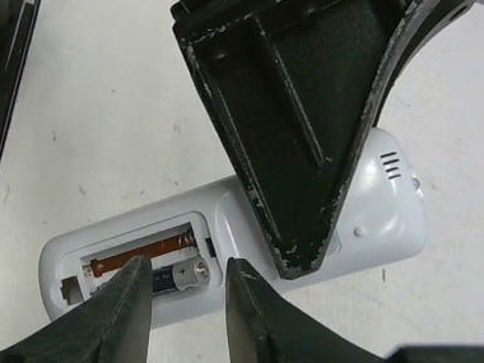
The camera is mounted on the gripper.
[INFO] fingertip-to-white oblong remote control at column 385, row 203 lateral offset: 2.4 inches right.
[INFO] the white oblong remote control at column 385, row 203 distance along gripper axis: 0.8 inches.
